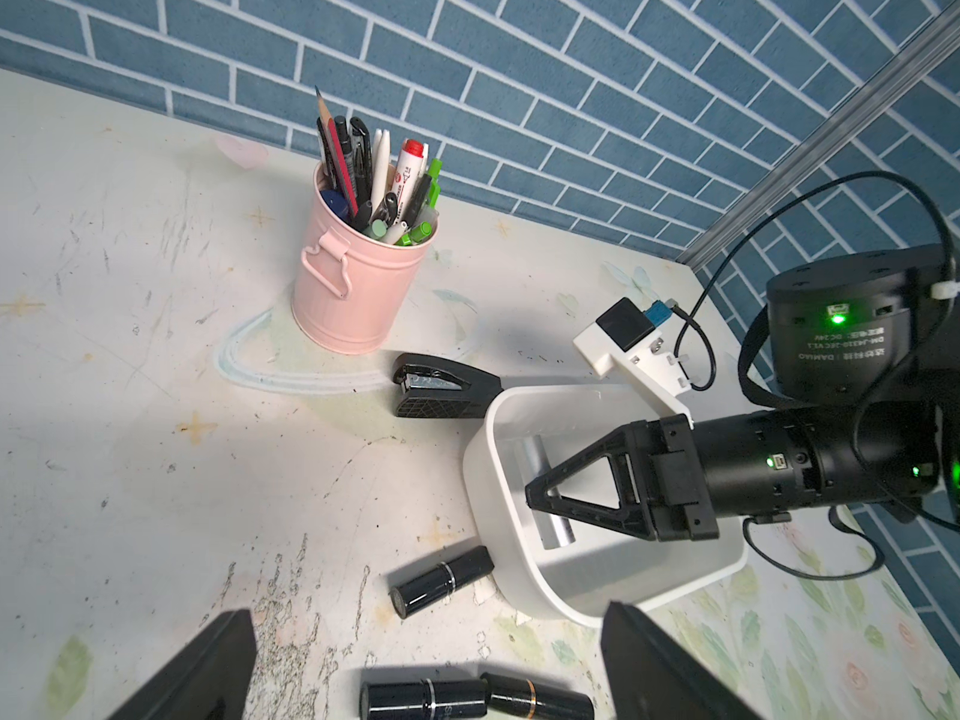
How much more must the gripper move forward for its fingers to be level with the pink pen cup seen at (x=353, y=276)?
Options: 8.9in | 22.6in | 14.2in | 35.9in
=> 8.9in
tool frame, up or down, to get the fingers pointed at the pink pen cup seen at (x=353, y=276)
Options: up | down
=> up
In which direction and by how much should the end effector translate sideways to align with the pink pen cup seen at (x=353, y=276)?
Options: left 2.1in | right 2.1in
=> left 2.1in
